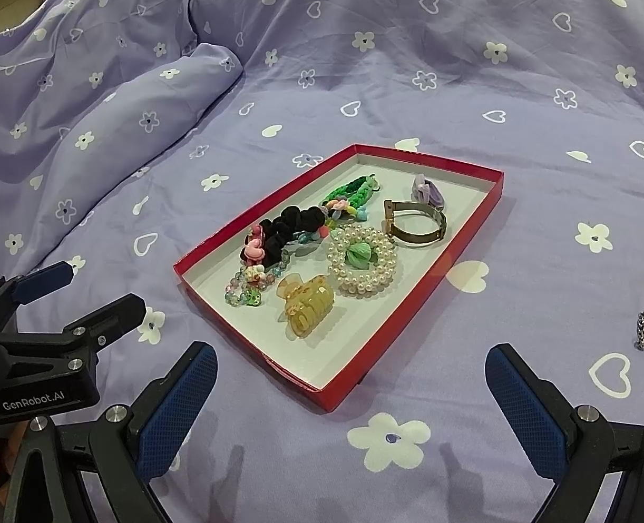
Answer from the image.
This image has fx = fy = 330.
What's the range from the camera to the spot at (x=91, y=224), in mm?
460
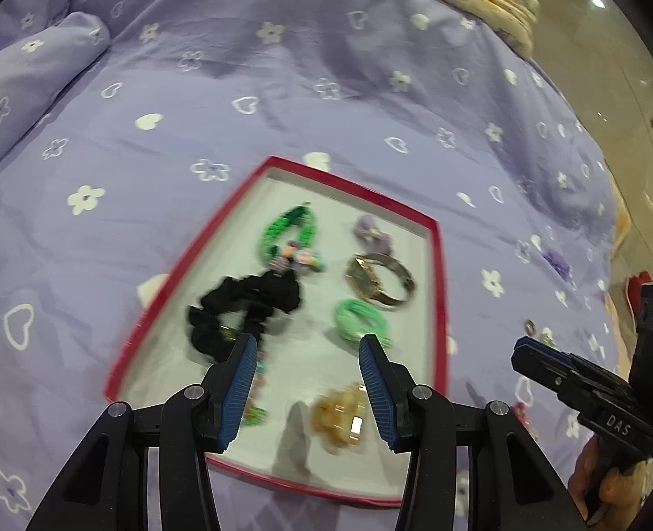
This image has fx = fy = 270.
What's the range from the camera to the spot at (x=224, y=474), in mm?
118
